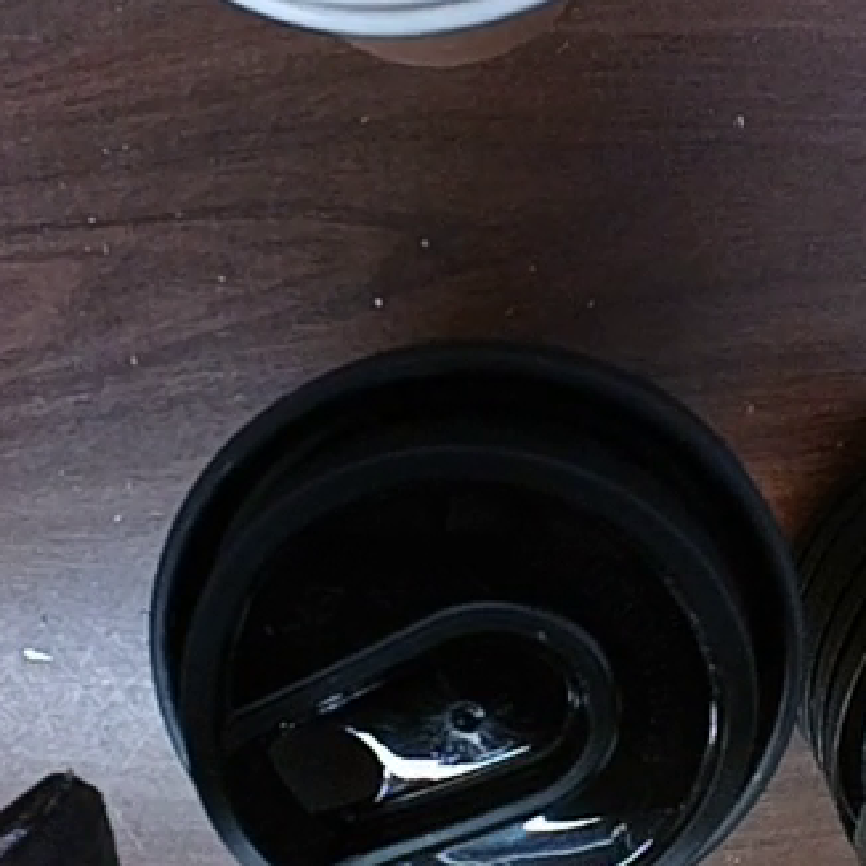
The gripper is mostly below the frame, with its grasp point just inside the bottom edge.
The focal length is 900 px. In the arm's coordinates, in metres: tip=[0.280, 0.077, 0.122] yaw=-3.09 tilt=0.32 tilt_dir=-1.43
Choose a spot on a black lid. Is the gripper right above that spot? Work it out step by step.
Black lid: at (476, 601)
Going straight down, the gripper lands at: (490, 797)
Gap right in the picture ≈ -0.001 m
Gap up in the picture ≈ 0.026 m
Picture right, in the arm's axes = (cos(yaw), sin(yaw)) = (cos(-3.09), sin(-3.09)) = (-0.999, -0.052)
Picture up, in the arm's axes = (-sin(yaw), cos(yaw)) = (0.052, -0.999)
Move = gap right × picture right + gap up × picture up = -0.001 × (-0.999, -0.052) + 0.026 × (0.052, -0.999) = (0.002, -0.026) m
Target = tip + move = (0.280, 0.077) + (0.002, -0.026) = (0.282, 0.051) m
Length of the move = √(0.002² + (-0.026)²) = 0.026 m
Lined up (within 0.02 m)? 0.026 ≥ 0.02, so no
